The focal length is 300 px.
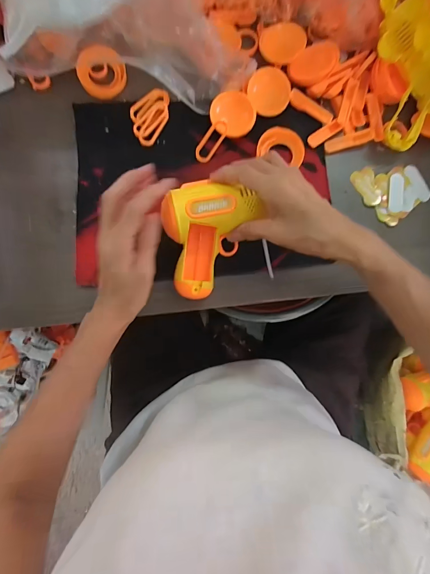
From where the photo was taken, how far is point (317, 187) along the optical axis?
1.273ft

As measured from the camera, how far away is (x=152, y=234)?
0.939ft

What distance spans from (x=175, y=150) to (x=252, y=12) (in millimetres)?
208

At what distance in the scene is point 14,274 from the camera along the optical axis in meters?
0.357

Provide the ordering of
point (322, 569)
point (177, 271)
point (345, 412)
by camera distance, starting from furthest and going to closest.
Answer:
point (345, 412)
point (177, 271)
point (322, 569)

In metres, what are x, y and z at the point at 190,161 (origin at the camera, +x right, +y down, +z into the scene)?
(-0.032, -0.166, 0.398)

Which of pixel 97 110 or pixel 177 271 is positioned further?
pixel 97 110

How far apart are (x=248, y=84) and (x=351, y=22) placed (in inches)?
6.02

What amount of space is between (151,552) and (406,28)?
0.566 meters

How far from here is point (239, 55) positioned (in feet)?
1.276

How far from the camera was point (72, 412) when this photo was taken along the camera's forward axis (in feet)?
0.967

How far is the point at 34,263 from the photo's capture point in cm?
35.7

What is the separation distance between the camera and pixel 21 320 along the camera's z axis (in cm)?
35.1

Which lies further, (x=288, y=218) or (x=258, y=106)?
(x=258, y=106)

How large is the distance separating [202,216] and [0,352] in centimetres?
39.4

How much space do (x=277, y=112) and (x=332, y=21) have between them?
0.448 ft

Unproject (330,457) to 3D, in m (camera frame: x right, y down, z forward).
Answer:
(0.086, 0.126, 0.222)

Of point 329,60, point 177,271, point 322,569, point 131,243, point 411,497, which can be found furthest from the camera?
point 329,60

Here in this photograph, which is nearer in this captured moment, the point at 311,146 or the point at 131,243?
the point at 131,243

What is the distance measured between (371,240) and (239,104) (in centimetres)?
23.4

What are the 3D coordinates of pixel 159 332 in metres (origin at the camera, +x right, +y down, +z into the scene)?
(-0.089, 0.074, 0.482)

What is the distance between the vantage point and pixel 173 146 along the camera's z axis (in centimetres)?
38.7

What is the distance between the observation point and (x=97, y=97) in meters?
0.381
